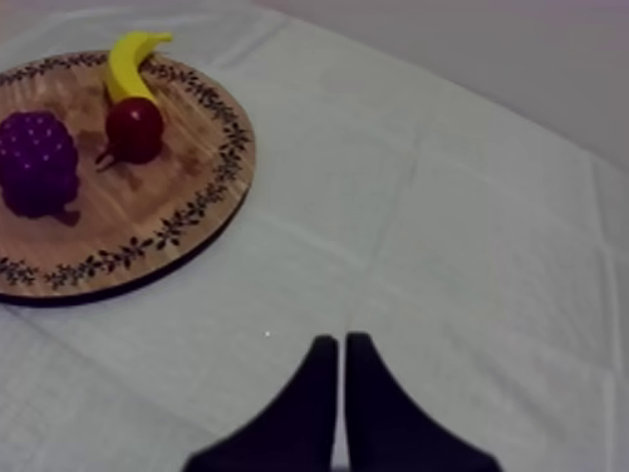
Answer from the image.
Which of the two, the board at (190,214) or the spot at pixel (210,436), is further from the camera?
The board at (190,214).
Give the pixel coordinates of the banana.
(126,59)
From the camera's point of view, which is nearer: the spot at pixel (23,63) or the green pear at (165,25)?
No green pear in this image.
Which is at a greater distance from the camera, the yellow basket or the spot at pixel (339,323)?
Not visible.
